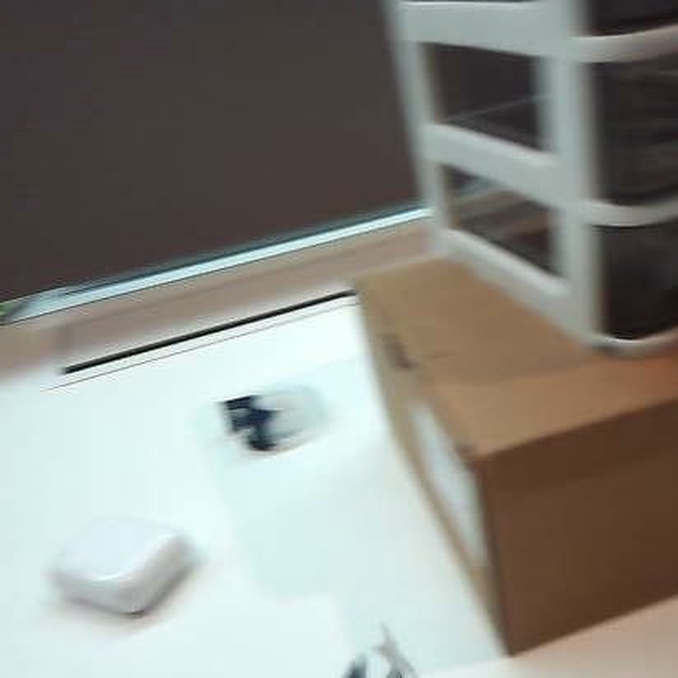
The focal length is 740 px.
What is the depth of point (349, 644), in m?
0.286
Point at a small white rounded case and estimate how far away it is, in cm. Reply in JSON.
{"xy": [124, 565], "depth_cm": 30.9}
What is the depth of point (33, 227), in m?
0.593
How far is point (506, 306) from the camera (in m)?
0.316
